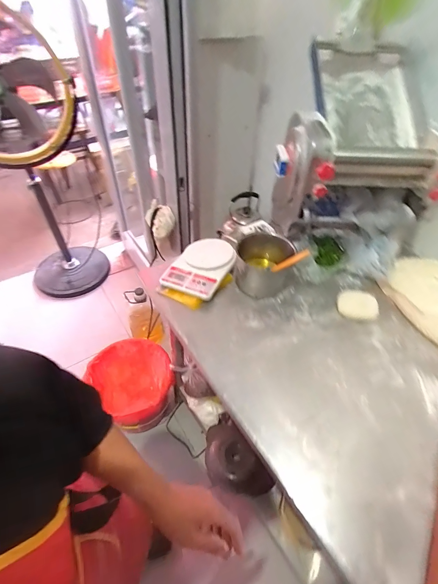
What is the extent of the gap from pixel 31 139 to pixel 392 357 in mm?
1751

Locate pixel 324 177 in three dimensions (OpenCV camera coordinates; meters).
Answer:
(0.235, -0.254, 0.665)

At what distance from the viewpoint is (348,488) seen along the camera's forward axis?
519 mm

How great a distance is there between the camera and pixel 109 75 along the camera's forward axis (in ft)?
7.483

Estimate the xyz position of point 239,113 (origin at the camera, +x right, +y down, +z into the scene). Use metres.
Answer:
(0.088, -0.779, 1.307)

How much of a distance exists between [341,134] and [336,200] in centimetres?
17.4

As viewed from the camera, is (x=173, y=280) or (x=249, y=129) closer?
(x=173, y=280)

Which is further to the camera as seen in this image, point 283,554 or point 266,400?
point 283,554

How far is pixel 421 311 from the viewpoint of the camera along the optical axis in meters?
0.736

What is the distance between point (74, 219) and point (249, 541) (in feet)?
7.951

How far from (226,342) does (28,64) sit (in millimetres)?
1417

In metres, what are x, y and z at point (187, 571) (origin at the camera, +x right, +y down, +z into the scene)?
(-0.106, 0.936, 1.006)

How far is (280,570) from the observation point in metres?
0.955

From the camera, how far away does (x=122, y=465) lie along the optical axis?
0.390 meters

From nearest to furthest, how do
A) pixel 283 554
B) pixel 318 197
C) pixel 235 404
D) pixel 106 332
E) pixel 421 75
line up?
pixel 235 404, pixel 318 197, pixel 421 75, pixel 283 554, pixel 106 332

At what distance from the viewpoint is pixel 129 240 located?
211.1cm

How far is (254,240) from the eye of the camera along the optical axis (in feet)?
2.669

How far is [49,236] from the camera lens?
2.053 meters

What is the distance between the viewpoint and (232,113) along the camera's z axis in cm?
127.6

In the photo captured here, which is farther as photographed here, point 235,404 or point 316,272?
point 316,272

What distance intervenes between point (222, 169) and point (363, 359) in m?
1.192

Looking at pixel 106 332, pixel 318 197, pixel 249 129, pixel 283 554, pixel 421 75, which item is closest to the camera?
pixel 318 197

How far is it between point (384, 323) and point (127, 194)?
222.5cm
